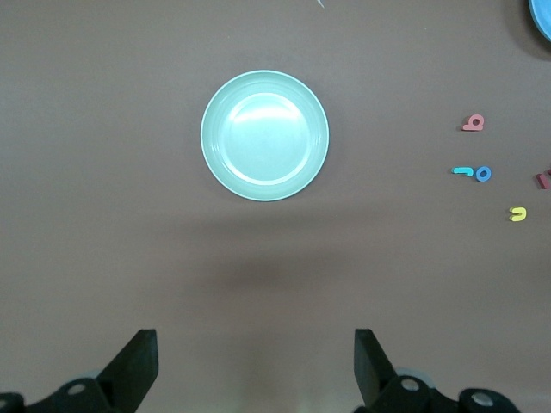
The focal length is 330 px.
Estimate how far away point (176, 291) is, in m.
0.586
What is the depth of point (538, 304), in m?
0.599
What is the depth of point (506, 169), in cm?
55.1
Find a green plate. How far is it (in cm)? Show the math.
Pixel: (264, 134)
Edges: (219, 89), (311, 182)
Apparent size = √((311 - 219)² + (182 - 89)²) = 131 px
Physical size ≈ 19.9 cm
Depth = focal length × physical size / apparent size = 330 × 19.9 / 131 = 50.1 cm
